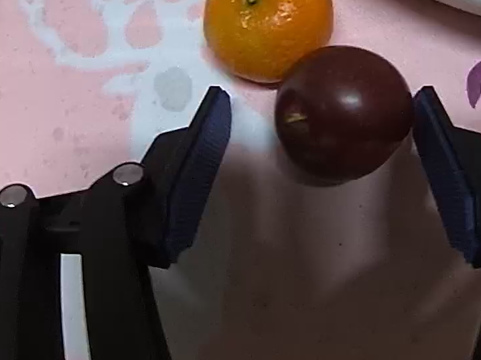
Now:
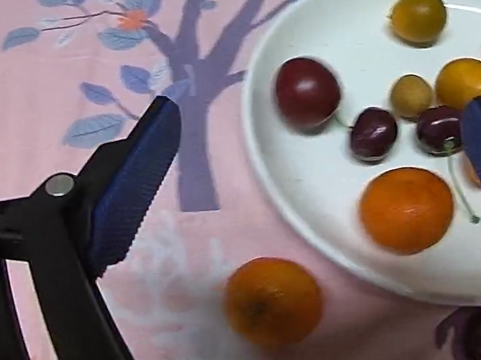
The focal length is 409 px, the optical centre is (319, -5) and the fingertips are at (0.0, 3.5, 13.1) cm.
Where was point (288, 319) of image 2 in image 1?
[291, 11]
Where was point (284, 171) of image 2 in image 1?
out of view
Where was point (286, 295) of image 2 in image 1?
out of view
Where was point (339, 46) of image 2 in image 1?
out of view
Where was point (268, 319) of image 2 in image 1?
[263, 11]
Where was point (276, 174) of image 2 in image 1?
out of view
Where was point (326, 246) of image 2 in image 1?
out of view
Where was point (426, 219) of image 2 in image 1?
out of view
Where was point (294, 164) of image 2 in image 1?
out of view
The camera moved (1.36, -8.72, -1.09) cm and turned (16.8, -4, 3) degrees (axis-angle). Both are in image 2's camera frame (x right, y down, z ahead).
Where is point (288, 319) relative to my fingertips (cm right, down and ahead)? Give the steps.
In image 1: (291, 11)
Lens distortion: too large to triangulate
Estimated depth ≈ 12.4 cm
Right of the camera ≈ -1.2 cm
Down from the camera ≈ 12.9 cm
Offset = (right, down, depth) - fingertips = (-1.2, 12.9, 12.4) - (0.0, 3.5, 13.1) = (-1.2, 9.4, -0.7) cm
If I closed now, would that point be between the fingertips? no
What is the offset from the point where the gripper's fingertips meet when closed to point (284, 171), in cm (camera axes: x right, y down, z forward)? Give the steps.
In image 1: out of view, so can't triangulate
Estimated depth ≈ 18.8 cm
Right of the camera ≈ -1.8 cm
Down from the camera ≈ 8.7 cm
Offset = (right, down, depth) - fingertips = (-1.8, 8.7, 18.8) - (0.0, 3.5, 13.1) = (-1.8, 5.2, 5.7) cm
If I closed now, would that point be between the fingertips? no
